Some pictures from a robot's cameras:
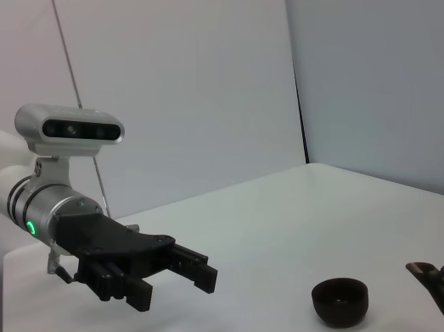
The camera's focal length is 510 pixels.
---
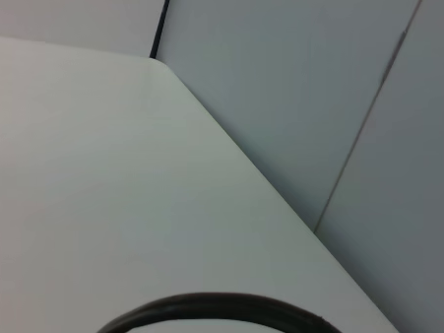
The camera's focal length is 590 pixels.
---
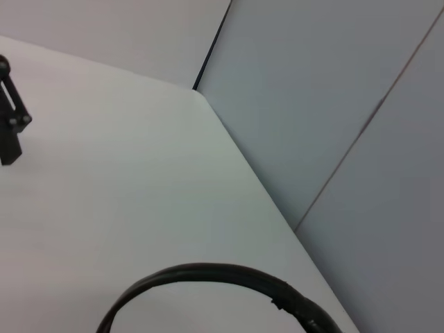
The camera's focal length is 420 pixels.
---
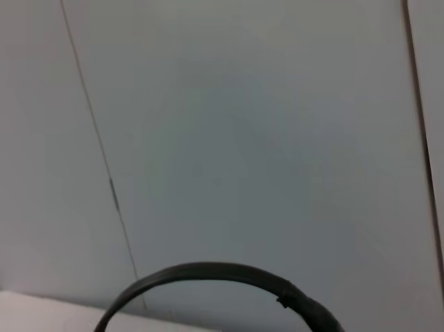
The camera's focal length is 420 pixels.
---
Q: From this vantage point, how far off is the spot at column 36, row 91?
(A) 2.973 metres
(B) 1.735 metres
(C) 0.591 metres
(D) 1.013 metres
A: (C)
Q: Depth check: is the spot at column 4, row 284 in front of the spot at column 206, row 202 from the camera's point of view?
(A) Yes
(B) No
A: (B)
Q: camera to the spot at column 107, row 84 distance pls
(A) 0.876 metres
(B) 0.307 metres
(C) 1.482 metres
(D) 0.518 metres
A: (D)
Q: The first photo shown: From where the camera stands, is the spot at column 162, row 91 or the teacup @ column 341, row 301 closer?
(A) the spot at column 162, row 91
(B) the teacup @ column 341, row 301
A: (B)
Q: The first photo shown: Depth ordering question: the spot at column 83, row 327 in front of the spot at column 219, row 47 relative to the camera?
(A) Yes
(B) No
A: (A)
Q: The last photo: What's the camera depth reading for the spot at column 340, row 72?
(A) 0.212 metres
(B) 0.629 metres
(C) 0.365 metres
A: (C)
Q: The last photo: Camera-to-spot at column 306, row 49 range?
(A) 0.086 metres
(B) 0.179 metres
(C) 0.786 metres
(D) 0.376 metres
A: (D)
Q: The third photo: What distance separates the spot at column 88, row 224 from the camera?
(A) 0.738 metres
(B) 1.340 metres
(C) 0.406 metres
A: (C)
